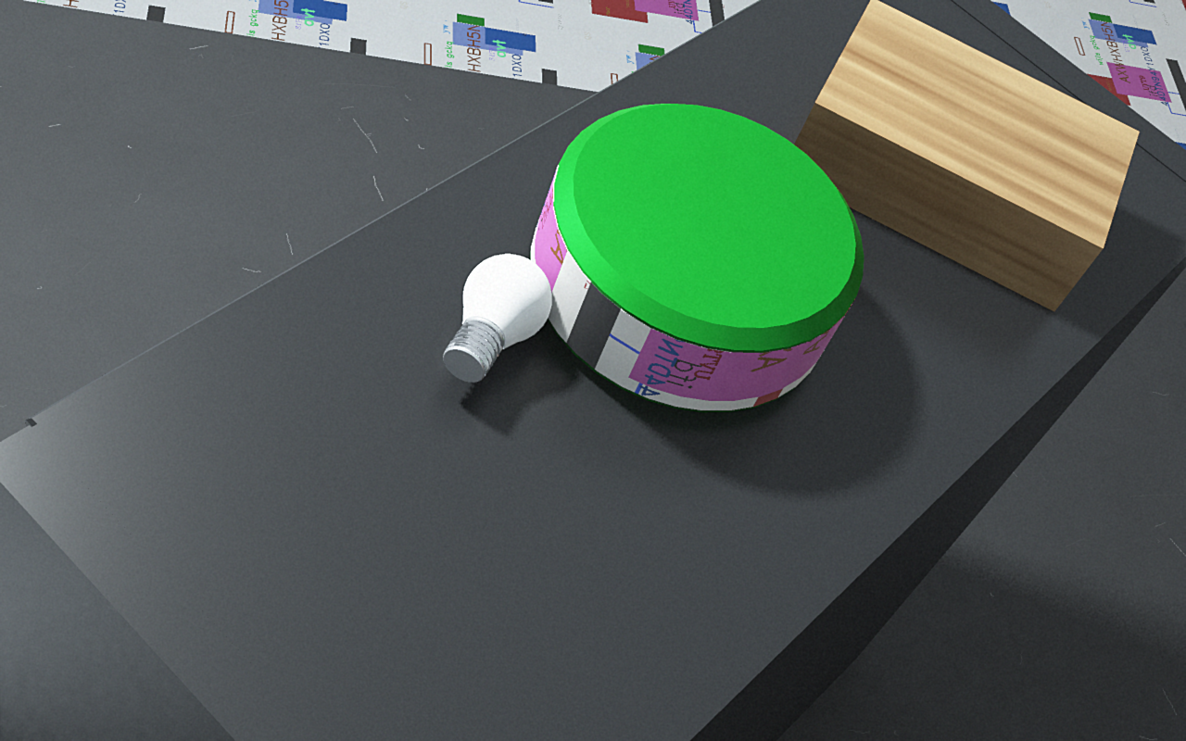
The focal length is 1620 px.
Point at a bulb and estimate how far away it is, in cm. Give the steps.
Pixel: (498, 313)
Edges: (443, 353), (541, 270)
Size in the image = √((541 − 443)² + (353 − 270)²) = 128 px
Real size ≈ 3.4 cm
Depth = focal length × real size ÷ size in the image = 1620 × 3.4 ÷ 128 = 43.0 cm
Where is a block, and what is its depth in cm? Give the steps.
Pixel: (968, 155)
Edges: (825, 85), (1109, 227)
Size in the image = √((1109 − 825)² + (227 − 85)²) = 318 px
Real size ≈ 9.1 cm
Depth = focal length × real size ÷ size in the image = 1620 × 9.1 ÷ 318 = 46.4 cm
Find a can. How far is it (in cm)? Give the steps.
Pixel: (696, 257)
Edges: (555, 175), (829, 339)
Size in the image = √((829 − 555)² + (339 − 175)²) = 319 px
Real size ≈ 8.2 cm
Depth = focal length × real size ÷ size in the image = 1620 × 8.2 ÷ 319 = 41.6 cm
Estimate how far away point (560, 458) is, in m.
0.404
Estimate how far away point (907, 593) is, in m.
0.708
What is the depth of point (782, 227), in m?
0.423
